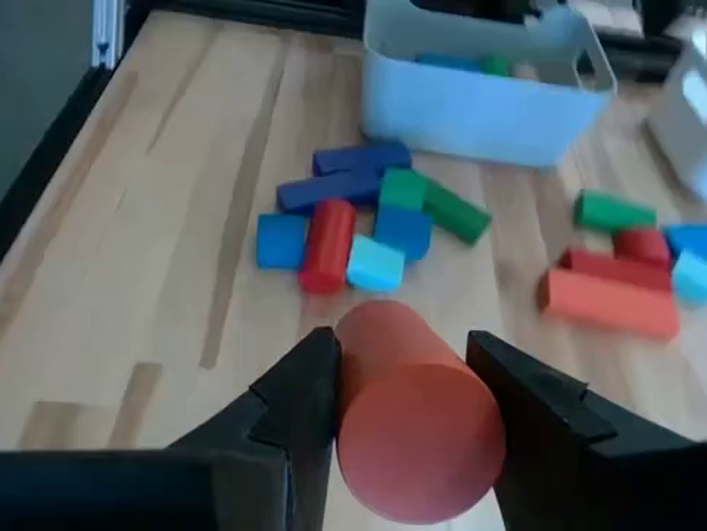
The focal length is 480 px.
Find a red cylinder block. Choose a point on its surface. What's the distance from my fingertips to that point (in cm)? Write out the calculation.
Where the fingertips would meet: pixel (403, 349), depth ≈ 10.9 cm
Red cylinder block: pixel (413, 406), depth ≈ 7.9 cm
Forward = object depth - fingertip depth = 7.9 - 10.9 = -3.0 cm
Right of the fingertips ≈ -0.1 cm
Down from the fingertips ≈ 0.4 cm
Straight-line distance = √(forward² + right² + down²) = √((-3.0)² + (-0.1)² + 0.4²) = 3.0 cm
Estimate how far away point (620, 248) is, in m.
0.374
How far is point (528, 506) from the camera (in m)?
0.074
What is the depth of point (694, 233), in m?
0.384
